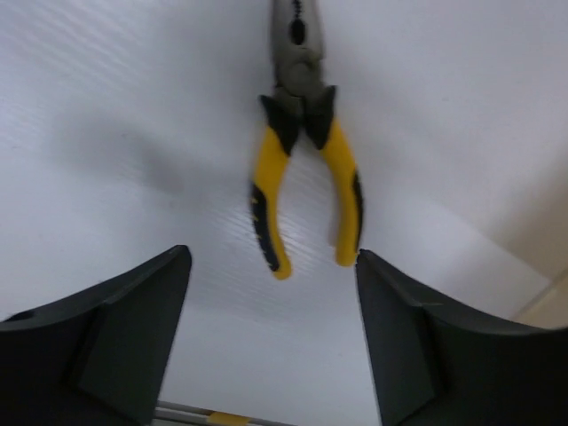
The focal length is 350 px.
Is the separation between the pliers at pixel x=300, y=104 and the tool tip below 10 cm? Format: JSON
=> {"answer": true}
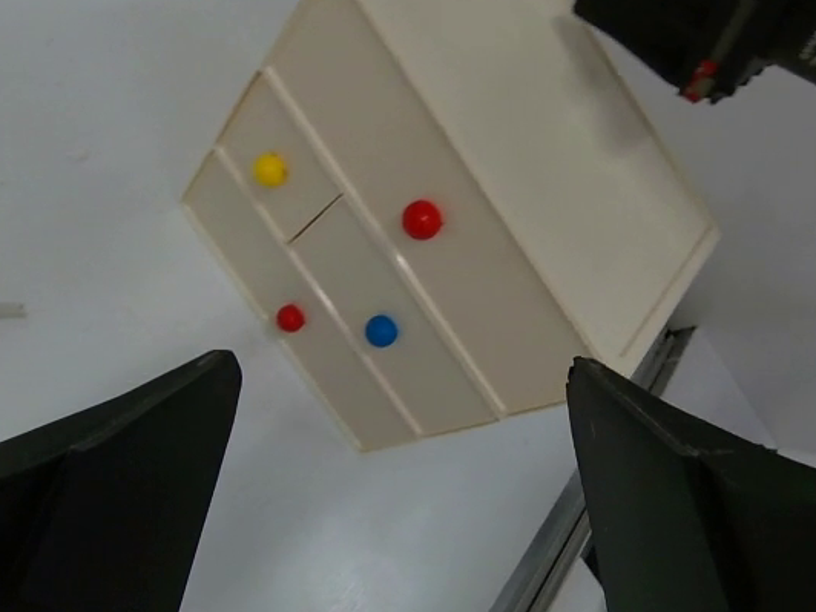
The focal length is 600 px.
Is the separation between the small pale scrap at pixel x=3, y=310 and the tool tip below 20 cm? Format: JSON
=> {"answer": false}
